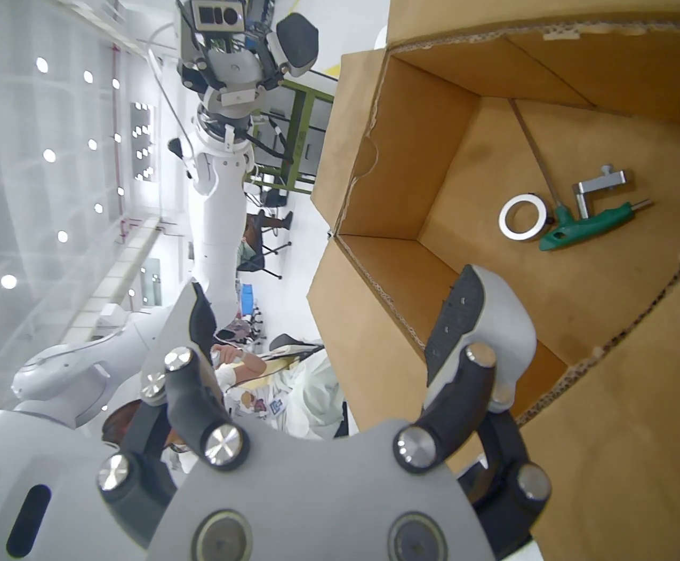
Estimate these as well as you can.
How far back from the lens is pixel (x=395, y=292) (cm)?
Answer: 29.2 cm
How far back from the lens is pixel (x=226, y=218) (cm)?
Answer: 39.9 cm
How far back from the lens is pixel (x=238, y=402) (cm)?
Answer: 101.2 cm
